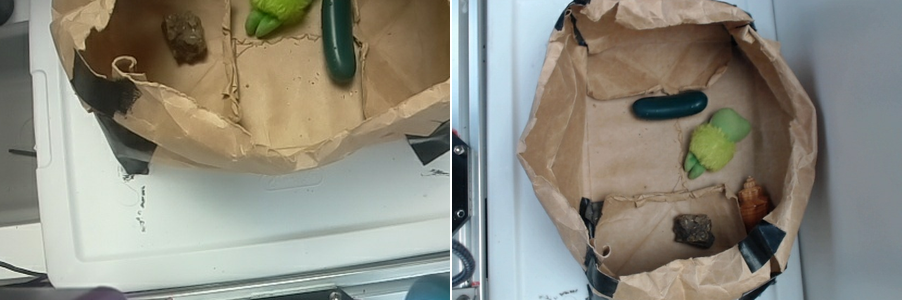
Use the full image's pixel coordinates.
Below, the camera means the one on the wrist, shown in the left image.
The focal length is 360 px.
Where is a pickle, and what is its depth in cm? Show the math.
Pixel: (338, 34)
Endpoints: (321, 37), (352, 34)
Size in pixels = sqrt((352 - 321)^2 + (37 - 34)^2) = 31 px
Actual size: about 2.4 cm
Depth = focal length * actual size / size in pixels = 360 * 2.4 / 31 = 27.9 cm
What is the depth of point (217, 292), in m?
0.279
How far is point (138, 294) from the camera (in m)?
0.285
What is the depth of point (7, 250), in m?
0.327
